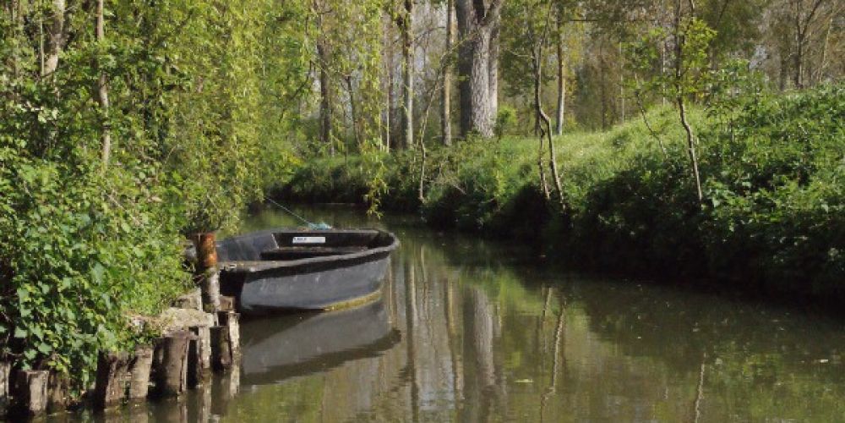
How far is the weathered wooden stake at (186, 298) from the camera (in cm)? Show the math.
Opposite edges: (172, 306), (202, 305)
Actual size ≈ 30.5 cm
Size in pixels = √((202 − 172)² + (306 − 305)²) = 30 px
Focal length ≈ 1100 px
Depth = focal length × actual size ÷ size in pixels = 1100 × 30.5 ÷ 30 = 1118.3 cm
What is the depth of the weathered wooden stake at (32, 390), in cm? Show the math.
Opposite edges: (30, 369), (30, 416)
Actual size ≈ 36.7 cm
Size in pixels = 416 − 369 = 47 px
Depth = focal length × actual size ÷ size in pixels = 1100 × 36.7 ÷ 47 = 858.9 cm
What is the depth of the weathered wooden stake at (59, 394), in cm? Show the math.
Opposite edges: (59, 371), (56, 412)
Actual size ≈ 33.6 cm
Size in pixels = √((59 − 56)² + (412 − 371)²) = 41 px
Depth = focal length × actual size ÷ size in pixels = 1100 × 33.6 ÷ 41 = 901.5 cm
